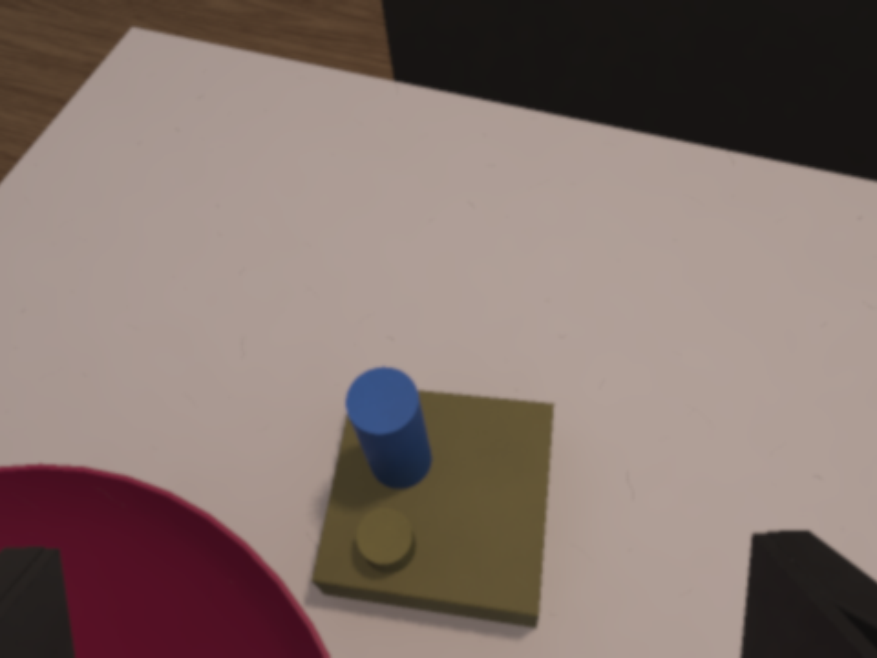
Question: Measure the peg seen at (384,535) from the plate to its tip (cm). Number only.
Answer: 1.2

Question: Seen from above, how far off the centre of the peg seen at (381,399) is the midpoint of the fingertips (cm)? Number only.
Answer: 7.9

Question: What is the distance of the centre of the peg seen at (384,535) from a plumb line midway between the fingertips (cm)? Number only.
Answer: 5.2

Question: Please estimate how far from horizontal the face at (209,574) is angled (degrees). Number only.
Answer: 61

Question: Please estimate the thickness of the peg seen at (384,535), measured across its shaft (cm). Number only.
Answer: 1.8

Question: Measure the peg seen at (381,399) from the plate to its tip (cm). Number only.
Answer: 4.8

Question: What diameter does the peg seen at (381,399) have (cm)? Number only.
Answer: 2.2

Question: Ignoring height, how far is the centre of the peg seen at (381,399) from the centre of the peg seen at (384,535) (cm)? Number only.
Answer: 3.0

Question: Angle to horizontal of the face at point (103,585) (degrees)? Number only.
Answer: 55

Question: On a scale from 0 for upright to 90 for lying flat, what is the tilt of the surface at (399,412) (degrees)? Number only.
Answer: 89

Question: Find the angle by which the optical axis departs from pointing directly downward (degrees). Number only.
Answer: 31

